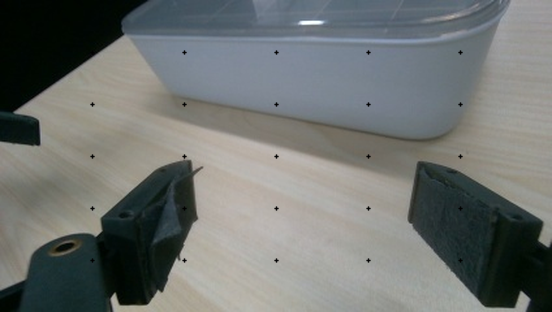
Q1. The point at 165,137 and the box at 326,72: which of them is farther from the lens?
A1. point at 165,137

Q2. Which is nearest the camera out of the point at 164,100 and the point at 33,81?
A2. point at 164,100

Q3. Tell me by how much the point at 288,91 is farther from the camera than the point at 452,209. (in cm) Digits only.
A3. 14.2

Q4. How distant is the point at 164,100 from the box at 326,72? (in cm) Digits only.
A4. 21.0

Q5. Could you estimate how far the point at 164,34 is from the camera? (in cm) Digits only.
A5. 23.7

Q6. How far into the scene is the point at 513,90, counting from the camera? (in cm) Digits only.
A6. 21.2

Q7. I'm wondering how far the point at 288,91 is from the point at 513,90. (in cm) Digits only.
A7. 17.0

